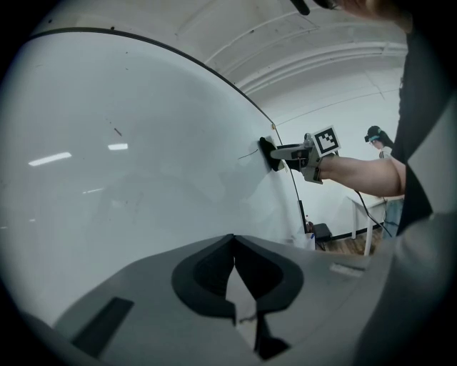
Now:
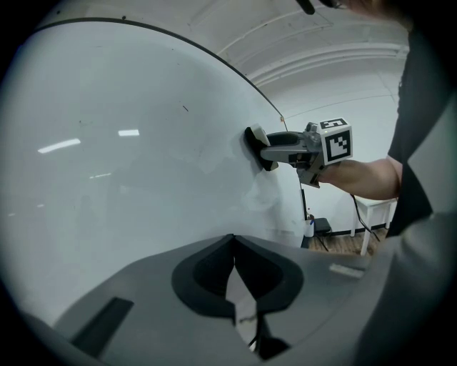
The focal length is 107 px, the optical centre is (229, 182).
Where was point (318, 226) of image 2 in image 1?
[318, 233]
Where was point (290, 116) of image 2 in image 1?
[281, 123]
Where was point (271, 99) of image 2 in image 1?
[262, 107]
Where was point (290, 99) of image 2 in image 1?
[280, 105]
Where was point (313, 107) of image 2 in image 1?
[303, 112]
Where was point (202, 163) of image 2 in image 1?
[143, 222]
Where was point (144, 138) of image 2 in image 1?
moved
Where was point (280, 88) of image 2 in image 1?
[269, 96]
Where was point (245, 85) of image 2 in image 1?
[228, 90]
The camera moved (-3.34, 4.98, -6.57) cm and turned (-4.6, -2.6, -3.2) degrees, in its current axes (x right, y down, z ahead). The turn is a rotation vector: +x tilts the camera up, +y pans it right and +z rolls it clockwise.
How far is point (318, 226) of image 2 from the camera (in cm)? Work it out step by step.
Match in image 1: (318, 233)
Lens distortion: too large to triangulate
Depth ≈ 122.1 cm
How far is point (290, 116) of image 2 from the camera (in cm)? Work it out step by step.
Match in image 1: (281, 123)
Lens distortion: too large to triangulate
Depth ≈ 158.6 cm
